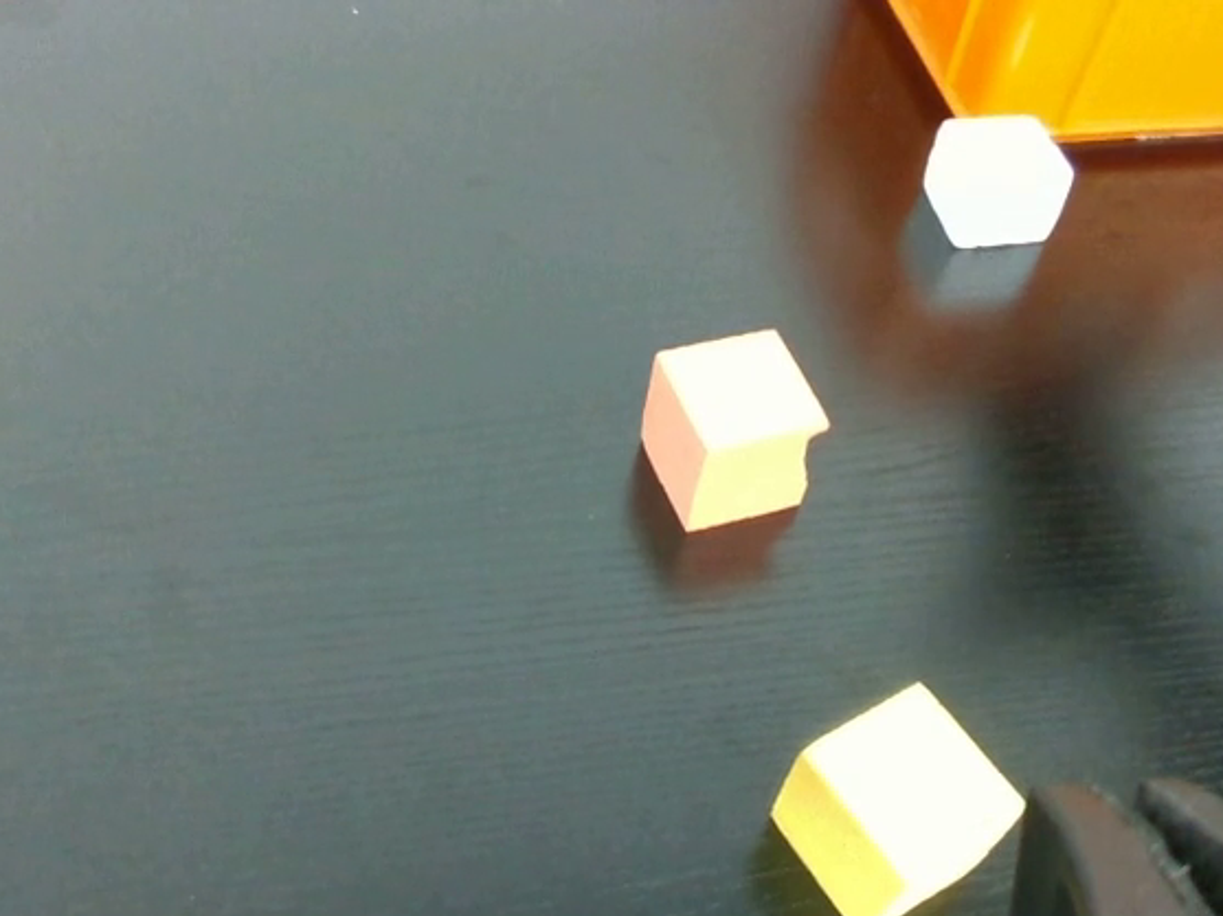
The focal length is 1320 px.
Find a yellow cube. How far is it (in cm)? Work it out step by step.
Position in the image: (896, 807)
Edge pixels: (806, 869), (976, 745)
Size in pixels = sqrt((976 - 806)**2 + (869 - 745)**2) = 210 px
Actual size ~ 5.0 cm
Depth = focal length * actual size / size in pixels = 1320 * 5.0 / 210 = 31.4 cm
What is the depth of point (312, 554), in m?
0.364
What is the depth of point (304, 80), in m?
0.490
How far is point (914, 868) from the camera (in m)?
0.285
